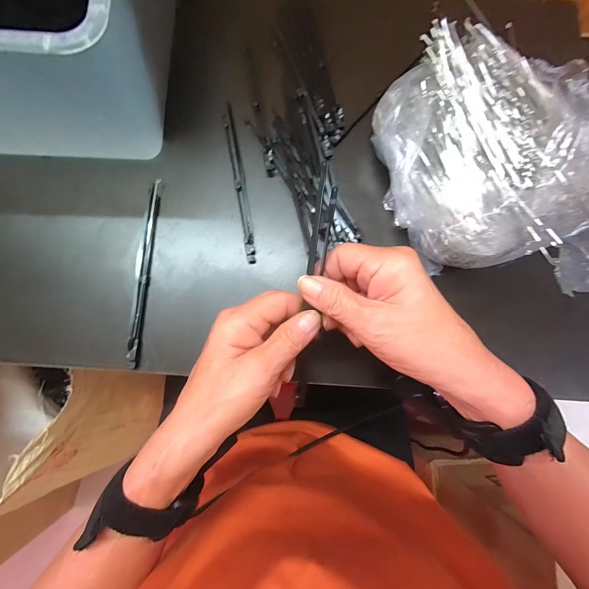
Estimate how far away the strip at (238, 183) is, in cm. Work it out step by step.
Endpoints: (226, 103), (253, 264)
True size ≈ 17.6 cm
Size in the image = sqrt((253 - 226)^2 + (264 - 103)^2) = 163 px
Focal length ≈ 280 px
Distance from the camera = focal length * true size / size in the image = 280 * 17.6 / 163 = 30.2 cm
